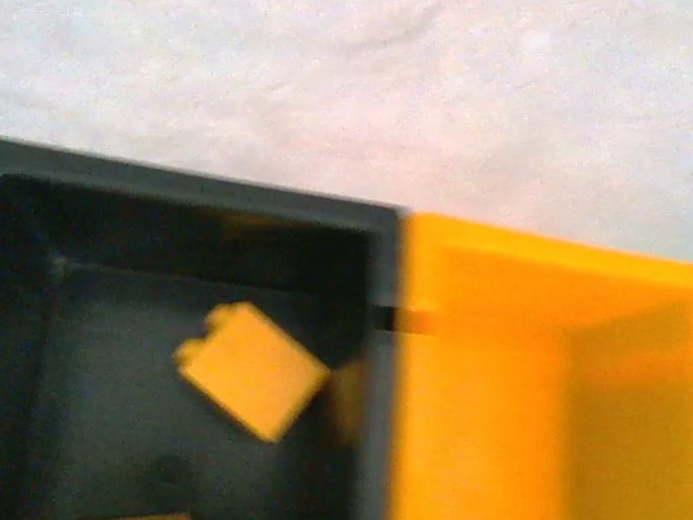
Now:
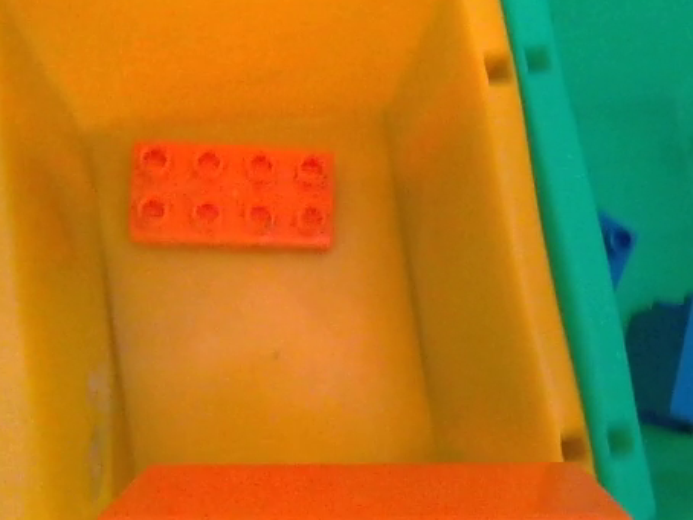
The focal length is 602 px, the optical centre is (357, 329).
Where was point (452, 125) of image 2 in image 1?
[668, 383]
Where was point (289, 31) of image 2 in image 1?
[575, 294]
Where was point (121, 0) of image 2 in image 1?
[501, 266]
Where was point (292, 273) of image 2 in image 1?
[491, 439]
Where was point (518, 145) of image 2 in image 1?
out of view
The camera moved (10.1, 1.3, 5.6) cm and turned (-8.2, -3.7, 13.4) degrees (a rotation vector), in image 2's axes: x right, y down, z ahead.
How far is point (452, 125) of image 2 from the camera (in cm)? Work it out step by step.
Match in image 1: (668, 383)
Lens distortion: small
Without the rotation = (668, 383) rotated by (8.2, 3.7, -13.4) degrees = (715, 216)
Shift in x = 715 - 452 = 263 px
Pixels from centre = 715 - 357 = 358 px
Depth = (focal length * move right - pixels from centre * move ahead) / shift = (602 * 10.1 - 358 * 5.6) / 263 = (6080.2 - 2004.8) / 263 = 4075.4 / 263 = 15.5 cm
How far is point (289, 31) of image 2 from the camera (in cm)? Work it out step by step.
Match in image 1: (575, 294)
Lens distortion: small
Without the rotation = (575, 294) rotated by (8.2, 3.7, -13.4) degrees = (601, 148)
Shift in x = 601 - 289 = 312 px
Pixels from centre = 601 - 357 = 244 px
Depth = (focal length * move right - pixels from centre * move ahead) / shift = (602 * 10.1 - 244 * 5.6) / 312 = (6080.2 - 1366.4) / 312 = 4713.8 / 312 = 15.1 cm
